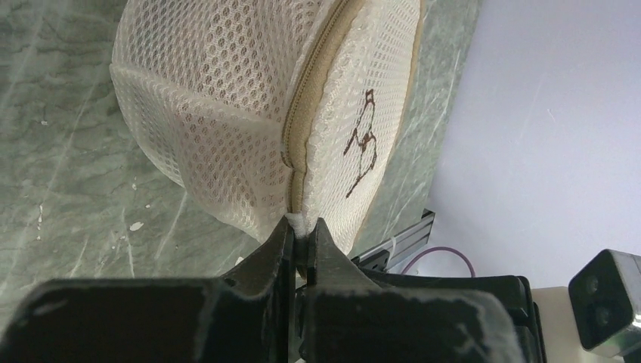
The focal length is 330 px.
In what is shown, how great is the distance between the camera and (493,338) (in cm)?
3.1

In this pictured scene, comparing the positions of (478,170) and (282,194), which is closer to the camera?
(282,194)

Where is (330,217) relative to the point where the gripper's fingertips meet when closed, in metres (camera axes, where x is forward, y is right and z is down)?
(0.009, 0.011, -0.001)

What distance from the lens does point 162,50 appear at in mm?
133

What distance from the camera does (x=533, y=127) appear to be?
53.3 cm

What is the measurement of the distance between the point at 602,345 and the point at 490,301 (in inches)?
7.18

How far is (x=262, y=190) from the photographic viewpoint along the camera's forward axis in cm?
13.4

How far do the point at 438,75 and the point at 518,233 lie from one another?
1.047 ft

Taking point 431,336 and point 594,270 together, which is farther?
point 594,270

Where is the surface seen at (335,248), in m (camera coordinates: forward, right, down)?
(0.102, 0.005, 0.020)

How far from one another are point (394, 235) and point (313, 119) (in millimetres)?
487

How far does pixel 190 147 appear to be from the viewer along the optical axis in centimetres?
13.7

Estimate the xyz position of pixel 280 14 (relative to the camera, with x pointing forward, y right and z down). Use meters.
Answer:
(0.113, -0.014, -0.059)

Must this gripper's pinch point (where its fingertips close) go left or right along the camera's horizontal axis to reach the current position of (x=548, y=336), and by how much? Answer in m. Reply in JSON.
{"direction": "right", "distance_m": 0.130}

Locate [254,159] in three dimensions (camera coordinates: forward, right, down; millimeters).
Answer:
(130, -26, -10)

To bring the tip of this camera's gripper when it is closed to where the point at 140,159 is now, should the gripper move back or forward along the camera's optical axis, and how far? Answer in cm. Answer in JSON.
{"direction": "forward", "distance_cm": 5.5}

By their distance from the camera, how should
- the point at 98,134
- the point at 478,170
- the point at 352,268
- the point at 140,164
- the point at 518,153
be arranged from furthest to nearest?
the point at 478,170, the point at 518,153, the point at 140,164, the point at 98,134, the point at 352,268

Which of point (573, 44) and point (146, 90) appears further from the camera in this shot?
point (573, 44)

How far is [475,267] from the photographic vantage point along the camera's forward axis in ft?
2.098

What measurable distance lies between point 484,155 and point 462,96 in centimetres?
11.5

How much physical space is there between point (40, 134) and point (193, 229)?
4.56 inches

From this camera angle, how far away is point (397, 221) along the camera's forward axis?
55.2 centimetres

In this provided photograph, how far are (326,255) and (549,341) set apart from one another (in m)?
0.157

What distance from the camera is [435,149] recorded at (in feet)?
1.851

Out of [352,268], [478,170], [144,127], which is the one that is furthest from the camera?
[478,170]

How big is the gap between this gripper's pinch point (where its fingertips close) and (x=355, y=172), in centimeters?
4.1

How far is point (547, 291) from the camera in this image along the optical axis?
19.2 cm
